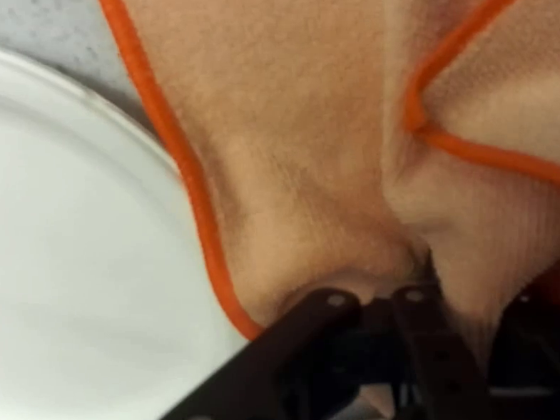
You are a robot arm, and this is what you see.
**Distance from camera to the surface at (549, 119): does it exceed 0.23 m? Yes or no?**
no

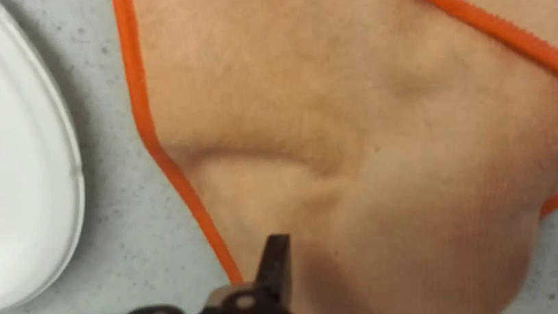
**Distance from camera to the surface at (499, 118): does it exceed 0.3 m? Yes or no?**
no

